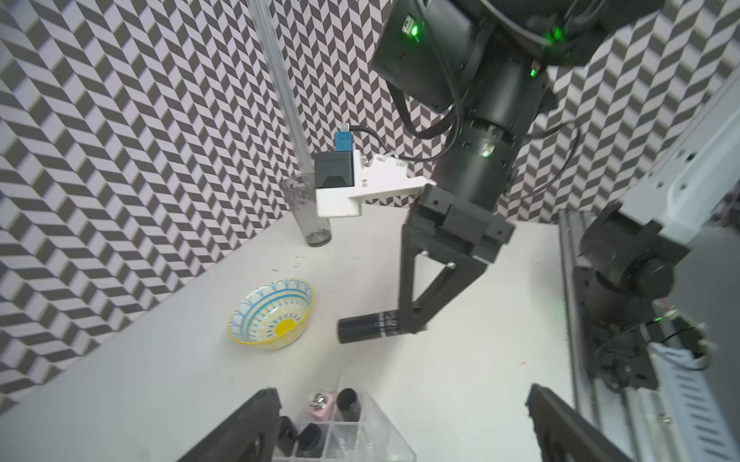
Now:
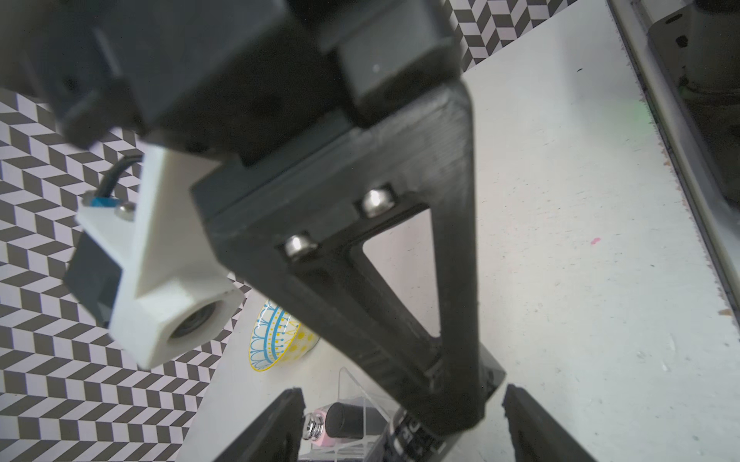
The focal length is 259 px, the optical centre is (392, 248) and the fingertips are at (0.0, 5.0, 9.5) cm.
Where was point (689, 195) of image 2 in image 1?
[572, 360]
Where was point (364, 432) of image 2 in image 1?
[359, 418]
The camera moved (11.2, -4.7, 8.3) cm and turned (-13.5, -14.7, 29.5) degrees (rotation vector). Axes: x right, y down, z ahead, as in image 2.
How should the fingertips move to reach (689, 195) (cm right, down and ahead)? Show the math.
Same point in image 1: (572, 360)
Lens distortion: small, but non-square pixels can throw off triangulation
Depth ≈ 17.4 cm
Right of the camera = (x - centre x) * depth / focal length = (689 - 392) * 17.4 / 259 = 20.0 cm
Down from the camera = (y - centre y) * depth / focal length = (195 - 248) * 17.4 / 259 = -3.6 cm
Offset = (right, down, depth) - fingertips = (20.0, -3.6, 17.4) - (0.0, 5.0, 9.5) = (20.0, -8.6, 7.9) cm
Between the fingers? no
